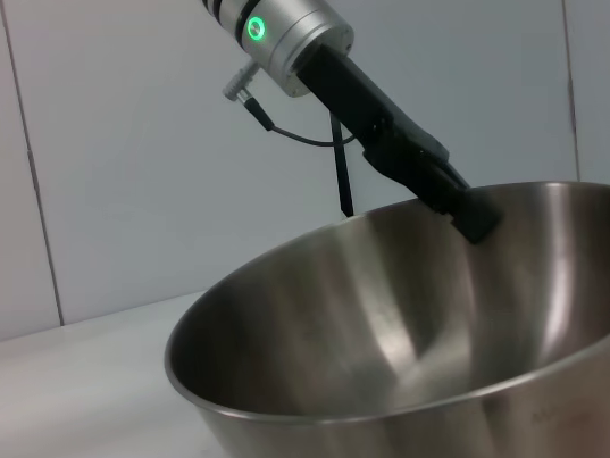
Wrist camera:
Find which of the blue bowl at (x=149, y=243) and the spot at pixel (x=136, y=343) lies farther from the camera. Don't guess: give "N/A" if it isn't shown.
N/A
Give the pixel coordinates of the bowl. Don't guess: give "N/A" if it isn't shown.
(x=428, y=363)
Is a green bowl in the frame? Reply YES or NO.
NO
